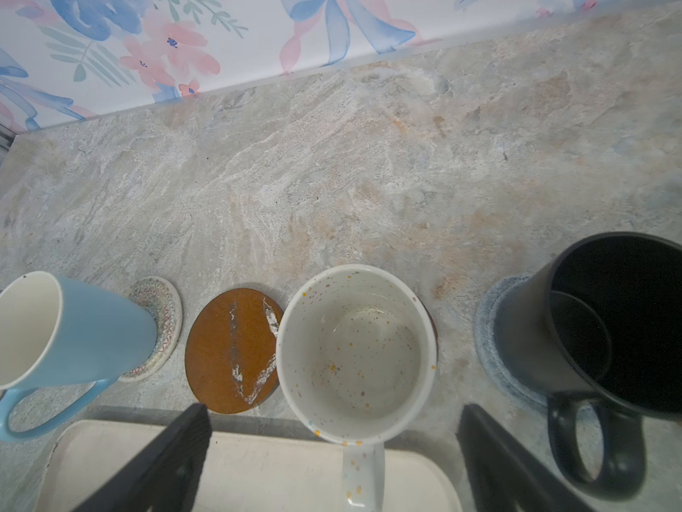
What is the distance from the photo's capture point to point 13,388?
0.207 meters

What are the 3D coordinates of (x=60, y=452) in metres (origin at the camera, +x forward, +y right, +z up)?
(0.281, -0.283, -0.186)

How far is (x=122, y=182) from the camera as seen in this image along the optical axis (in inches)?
16.01

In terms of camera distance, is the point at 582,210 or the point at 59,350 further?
the point at 582,210

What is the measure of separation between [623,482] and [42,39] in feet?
2.359

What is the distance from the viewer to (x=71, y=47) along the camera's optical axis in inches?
15.83

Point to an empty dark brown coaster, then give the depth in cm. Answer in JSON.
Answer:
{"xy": [230, 350], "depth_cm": 27.4}

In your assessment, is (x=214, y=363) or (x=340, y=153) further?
(x=340, y=153)

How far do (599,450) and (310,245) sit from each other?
10.77 inches

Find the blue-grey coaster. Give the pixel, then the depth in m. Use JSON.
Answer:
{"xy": [487, 328], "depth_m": 0.238}

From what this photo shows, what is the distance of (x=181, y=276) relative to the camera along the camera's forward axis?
33.0 centimetres

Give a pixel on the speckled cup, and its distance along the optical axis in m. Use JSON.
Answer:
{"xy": [354, 350], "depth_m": 0.242}

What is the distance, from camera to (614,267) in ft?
0.585

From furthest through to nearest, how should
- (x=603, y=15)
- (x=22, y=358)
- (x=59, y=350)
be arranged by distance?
1. (x=603, y=15)
2. (x=22, y=358)
3. (x=59, y=350)

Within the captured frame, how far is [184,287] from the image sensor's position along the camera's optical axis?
323mm

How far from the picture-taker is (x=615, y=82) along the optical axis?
291 mm

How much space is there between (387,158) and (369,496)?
28.1 cm

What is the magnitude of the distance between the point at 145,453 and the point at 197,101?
0.476 m

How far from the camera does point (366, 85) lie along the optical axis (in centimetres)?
36.3

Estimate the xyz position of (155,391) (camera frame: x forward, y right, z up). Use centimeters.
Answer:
(29.0, -19.1, -13.1)

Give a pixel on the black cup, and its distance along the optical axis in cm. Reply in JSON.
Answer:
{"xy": [637, 328], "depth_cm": 19.2}

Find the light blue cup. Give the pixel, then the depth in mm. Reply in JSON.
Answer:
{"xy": [62, 328], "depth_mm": 208}
